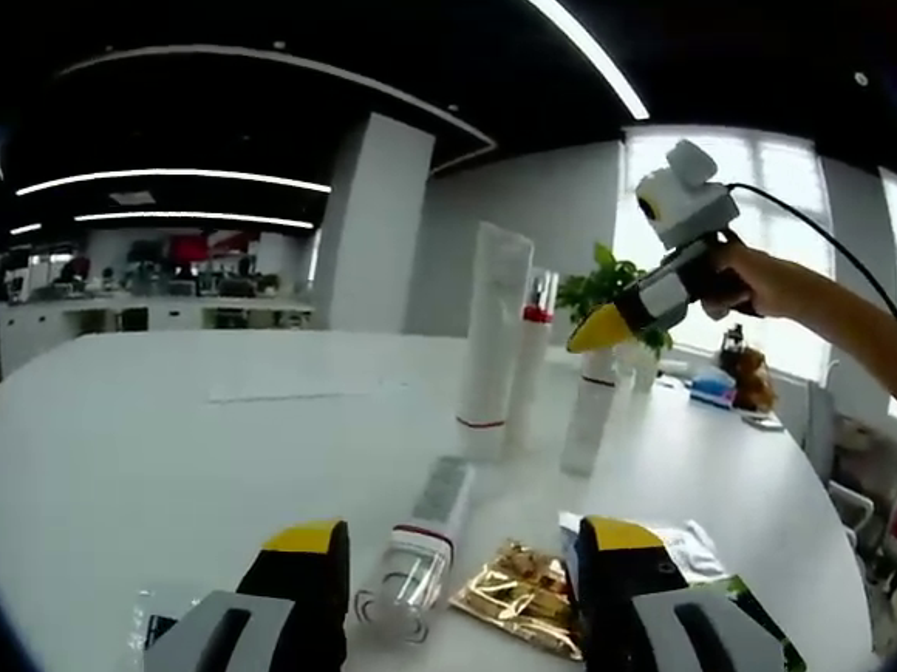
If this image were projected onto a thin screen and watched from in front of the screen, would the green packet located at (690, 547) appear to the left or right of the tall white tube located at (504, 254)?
Right.

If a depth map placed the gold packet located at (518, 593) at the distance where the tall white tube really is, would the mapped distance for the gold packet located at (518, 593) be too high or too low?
Too high.

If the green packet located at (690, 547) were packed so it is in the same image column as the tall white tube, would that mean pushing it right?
No.

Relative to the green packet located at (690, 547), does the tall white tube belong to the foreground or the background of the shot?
The background.

